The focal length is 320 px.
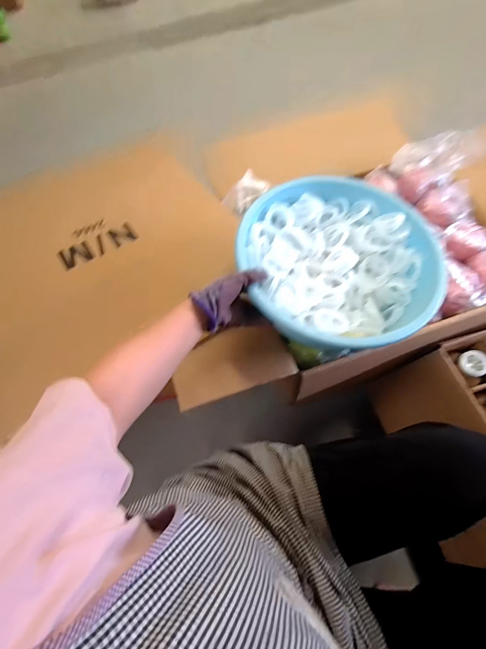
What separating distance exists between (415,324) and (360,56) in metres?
1.521

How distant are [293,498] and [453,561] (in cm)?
45.8

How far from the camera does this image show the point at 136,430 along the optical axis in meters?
0.749

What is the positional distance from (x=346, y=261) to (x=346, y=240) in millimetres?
54

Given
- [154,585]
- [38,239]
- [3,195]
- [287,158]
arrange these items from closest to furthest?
[154,585] < [3,195] < [38,239] < [287,158]

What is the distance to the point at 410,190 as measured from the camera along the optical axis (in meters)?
0.785

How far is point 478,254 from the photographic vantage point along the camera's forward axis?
692mm

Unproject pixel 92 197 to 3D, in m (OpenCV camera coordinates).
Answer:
(-0.419, -0.351, 0.876)

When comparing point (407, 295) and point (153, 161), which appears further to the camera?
point (153, 161)

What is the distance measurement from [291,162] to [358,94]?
404 mm

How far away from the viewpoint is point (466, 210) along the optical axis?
73.1cm

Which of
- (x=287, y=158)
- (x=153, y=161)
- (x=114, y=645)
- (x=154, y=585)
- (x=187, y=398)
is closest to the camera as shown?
(x=114, y=645)

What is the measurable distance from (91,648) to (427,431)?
435mm

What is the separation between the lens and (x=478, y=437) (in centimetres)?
39.1

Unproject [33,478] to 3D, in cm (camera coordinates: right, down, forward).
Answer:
(-12.7, 9.3, 19.2)

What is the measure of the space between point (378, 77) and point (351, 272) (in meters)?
1.384

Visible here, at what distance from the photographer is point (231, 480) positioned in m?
0.451

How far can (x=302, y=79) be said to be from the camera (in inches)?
57.99

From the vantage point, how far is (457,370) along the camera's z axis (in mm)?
653

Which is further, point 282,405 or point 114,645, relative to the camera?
point 282,405

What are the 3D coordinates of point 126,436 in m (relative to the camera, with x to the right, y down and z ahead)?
(-0.269, 0.260, 0.733)

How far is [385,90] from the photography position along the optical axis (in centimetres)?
144.9

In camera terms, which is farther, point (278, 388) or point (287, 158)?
point (287, 158)
